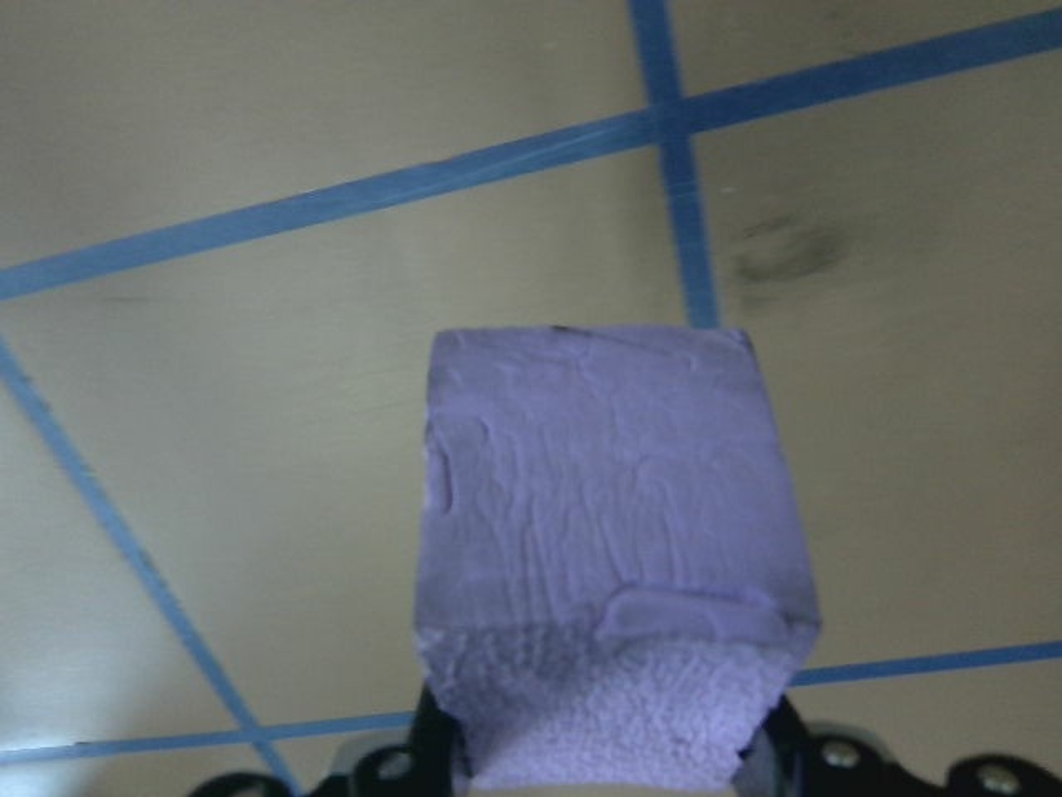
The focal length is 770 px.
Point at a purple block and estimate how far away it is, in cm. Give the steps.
Location: (606, 557)
Opposite edges: (418, 557), (808, 557)
Apparent span = 808 - 418 = 390 px
True span: about 5.9 cm
Distance from the camera = focal length * true span / apparent span = 770 * 5.9 / 390 = 11.6 cm
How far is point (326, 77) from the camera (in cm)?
21.4
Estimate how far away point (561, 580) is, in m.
0.113
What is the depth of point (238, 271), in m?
0.247
